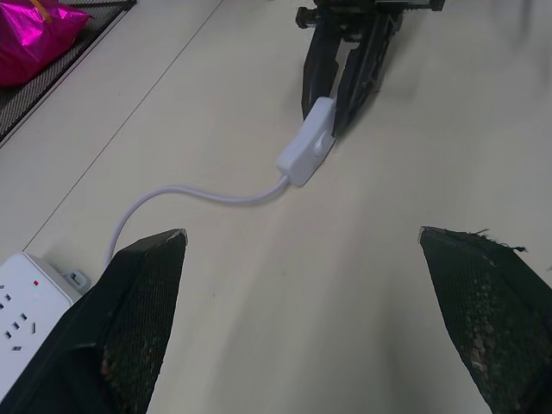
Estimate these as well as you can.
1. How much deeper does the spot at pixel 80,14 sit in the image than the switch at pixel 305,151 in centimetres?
22.6 centimeters.
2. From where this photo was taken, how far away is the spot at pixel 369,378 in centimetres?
16.0 centimeters.
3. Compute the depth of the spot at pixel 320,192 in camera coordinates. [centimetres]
22.1 centimeters.
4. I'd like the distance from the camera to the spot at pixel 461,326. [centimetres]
8.0 centimeters.
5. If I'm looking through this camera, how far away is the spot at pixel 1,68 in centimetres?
42.7 centimeters.
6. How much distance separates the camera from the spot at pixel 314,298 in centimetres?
18.9 centimeters.
